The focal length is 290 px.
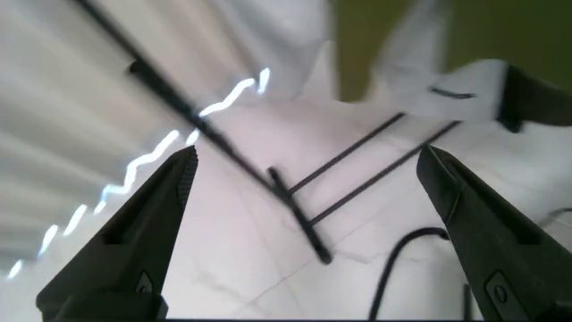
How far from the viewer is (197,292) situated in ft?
3.350

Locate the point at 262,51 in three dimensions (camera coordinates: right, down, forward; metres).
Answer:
(-0.049, -0.248, 0.646)

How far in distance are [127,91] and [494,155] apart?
1.275 meters

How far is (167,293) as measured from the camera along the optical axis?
41.33 inches

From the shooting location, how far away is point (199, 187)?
122.2 centimetres

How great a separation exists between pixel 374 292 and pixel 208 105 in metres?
1.009

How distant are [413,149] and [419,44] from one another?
21.86 inches

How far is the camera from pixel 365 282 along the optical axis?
85.9 centimetres

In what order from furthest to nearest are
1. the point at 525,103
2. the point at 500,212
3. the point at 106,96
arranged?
the point at 106,96
the point at 525,103
the point at 500,212

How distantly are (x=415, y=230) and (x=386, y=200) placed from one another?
0.404ft

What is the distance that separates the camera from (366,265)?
878mm

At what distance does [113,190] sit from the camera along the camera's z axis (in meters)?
1.367

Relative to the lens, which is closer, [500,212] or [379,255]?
[500,212]

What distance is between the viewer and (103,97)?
105.2 cm

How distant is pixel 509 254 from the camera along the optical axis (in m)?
0.099

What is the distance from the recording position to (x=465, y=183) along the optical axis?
12.8 cm

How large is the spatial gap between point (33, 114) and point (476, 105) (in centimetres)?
131.1

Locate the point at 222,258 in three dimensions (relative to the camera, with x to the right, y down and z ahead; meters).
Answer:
(-0.221, 0.347, 1.047)

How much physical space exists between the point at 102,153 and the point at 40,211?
0.394 metres

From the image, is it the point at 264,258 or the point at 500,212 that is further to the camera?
the point at 264,258

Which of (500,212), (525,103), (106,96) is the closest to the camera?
(500,212)

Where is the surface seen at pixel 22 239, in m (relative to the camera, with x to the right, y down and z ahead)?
(-1.191, 0.348, 1.306)

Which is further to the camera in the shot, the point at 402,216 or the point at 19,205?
the point at 19,205
